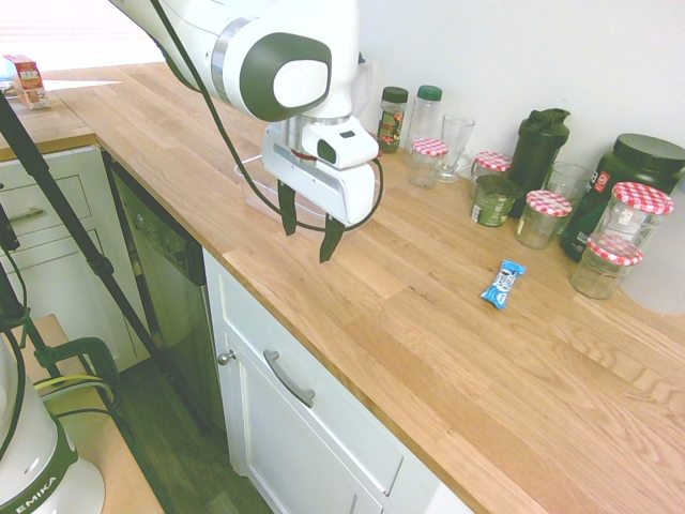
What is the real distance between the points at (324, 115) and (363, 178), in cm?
8.7
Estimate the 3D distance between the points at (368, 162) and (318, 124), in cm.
7.8
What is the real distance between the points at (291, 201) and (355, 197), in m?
0.16
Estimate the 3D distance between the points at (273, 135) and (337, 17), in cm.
19.6
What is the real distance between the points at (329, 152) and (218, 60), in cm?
15.2
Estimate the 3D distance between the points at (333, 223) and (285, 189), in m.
0.11
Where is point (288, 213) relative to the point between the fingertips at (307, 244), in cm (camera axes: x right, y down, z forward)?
-2.9, -4.8, -0.8
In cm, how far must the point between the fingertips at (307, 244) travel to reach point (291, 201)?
7.1
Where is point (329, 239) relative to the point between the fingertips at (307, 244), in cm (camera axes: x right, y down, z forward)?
3.6, -0.6, -6.5
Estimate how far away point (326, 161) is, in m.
0.50
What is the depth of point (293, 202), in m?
0.64
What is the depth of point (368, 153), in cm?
50.5
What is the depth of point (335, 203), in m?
0.54
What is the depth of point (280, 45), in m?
0.39
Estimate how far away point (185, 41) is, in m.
0.43
